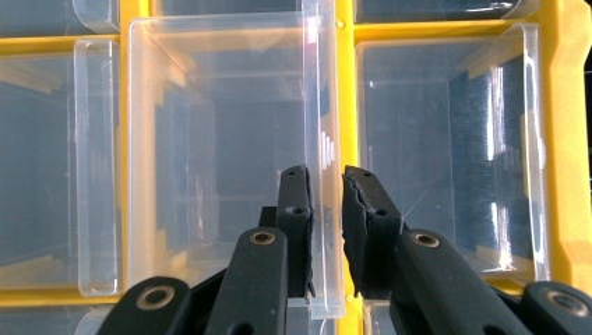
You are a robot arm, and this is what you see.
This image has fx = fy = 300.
Input: please estimate depth for point (102, 236)
(in cm)
Output: 13.3
Input: Need to know if point (563, 226) is further from the camera than point (419, 169).
Output: no
Input: Point (83, 57) is how far from the camera? (in cm)
Output: 13.3
Input: Estimate the distance between the camera and point (344, 27). (in cm)
Output: 13.5
